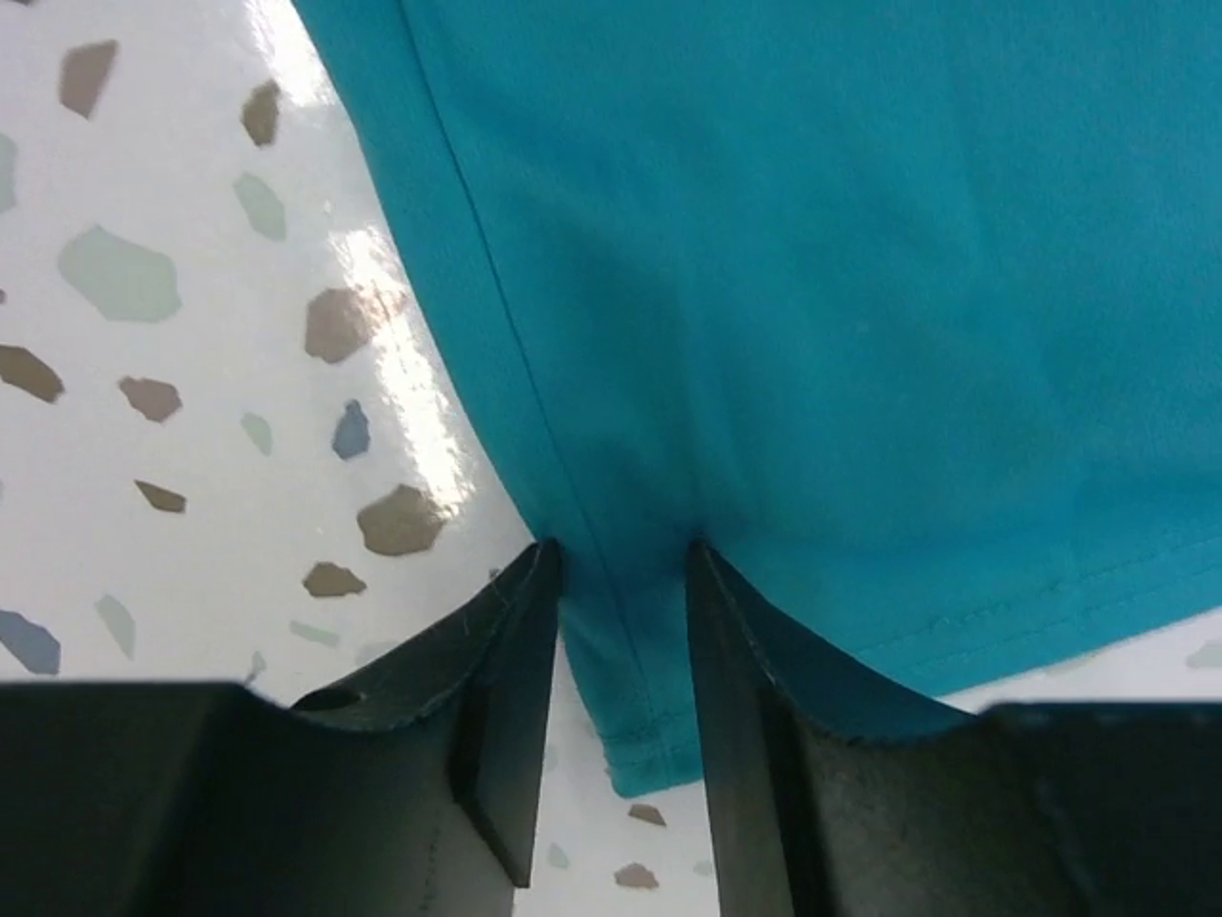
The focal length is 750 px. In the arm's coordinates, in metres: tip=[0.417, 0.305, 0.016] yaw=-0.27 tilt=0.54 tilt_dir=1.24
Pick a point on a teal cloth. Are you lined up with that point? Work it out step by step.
Teal cloth: at (860, 287)
Going straight down, the gripper lands at: (619, 560)
Error right in the image ≈ 0.042 m
Error up in the image ≈ 0.053 m
Image right, in the arm's axes = (cos(yaw), sin(yaw)) = (cos(-0.27), sin(-0.27)) = (0.964, -0.267)
Image up, in the arm's axes = (-sin(yaw), cos(yaw)) = (0.267, 0.964)
Move = error right × image right + error up × image up = 0.042 × (0.964, -0.267) + 0.053 × (0.267, 0.964) = (0.055, 0.040) m
New position = tip + move = (0.417, 0.305) + (0.055, 0.040) = (0.472, 0.345) m
Distance to move = √(0.055² + 0.040²) = 0.068 m
Lined up (within 0.02 m)? 0.068 ≥ 0.02, so no
